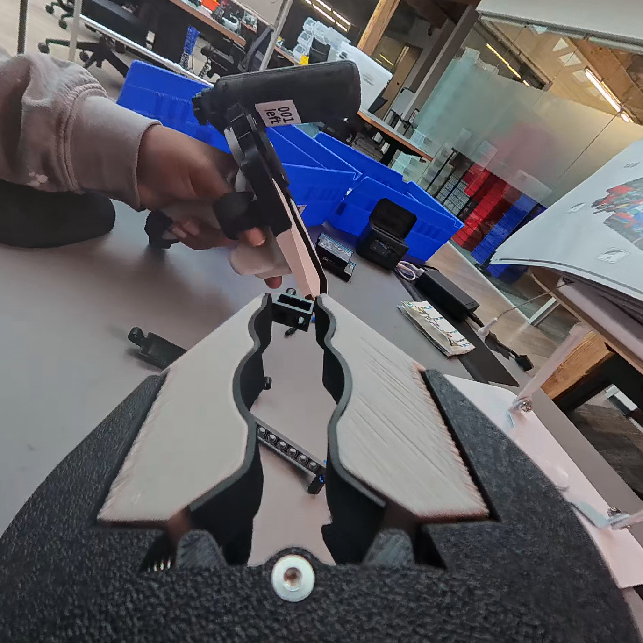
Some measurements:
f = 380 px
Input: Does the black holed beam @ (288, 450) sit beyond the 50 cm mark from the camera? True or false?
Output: False.
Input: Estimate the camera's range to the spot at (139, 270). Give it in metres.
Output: Roughly 0.313 m.
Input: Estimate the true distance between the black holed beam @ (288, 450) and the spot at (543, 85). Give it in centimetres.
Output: Roughly 592.4 cm.
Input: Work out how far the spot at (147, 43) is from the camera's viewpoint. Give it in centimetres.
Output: Roughly 276.6 cm.
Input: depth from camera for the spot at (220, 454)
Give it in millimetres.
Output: Roughly 72 mm.
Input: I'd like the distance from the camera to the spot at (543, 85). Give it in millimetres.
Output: Roughly 4755 mm.
